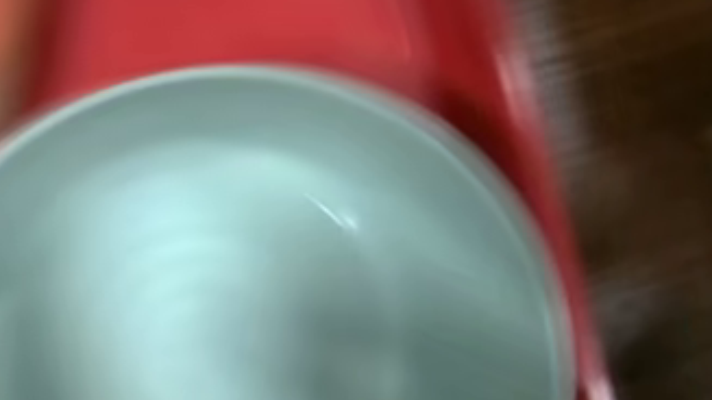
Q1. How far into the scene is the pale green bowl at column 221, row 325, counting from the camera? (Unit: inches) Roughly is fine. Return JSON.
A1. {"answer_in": 6}

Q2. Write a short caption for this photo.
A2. Pale green bowl on red surface

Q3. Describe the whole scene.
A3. A round, pale green bowl fills much of the blurry view, with a soft sheen across its inside. It sits over a glossy red surface or object, and a dark brown area is visible on the right.

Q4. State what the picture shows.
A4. The picture shows a blurred close-up of an empty-looking pale green bowl against something red, with a dark brown background at the right.

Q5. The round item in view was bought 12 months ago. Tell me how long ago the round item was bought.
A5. 12 months ago

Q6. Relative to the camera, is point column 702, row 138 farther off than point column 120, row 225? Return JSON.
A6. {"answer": true}

